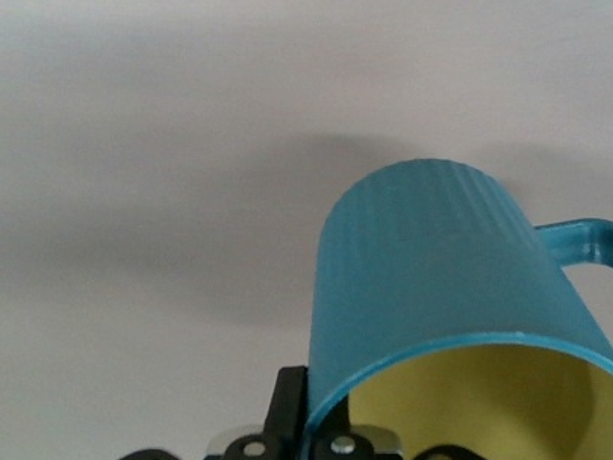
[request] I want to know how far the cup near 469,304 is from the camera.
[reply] approximately 5.1 inches
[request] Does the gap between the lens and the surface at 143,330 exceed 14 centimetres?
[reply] yes
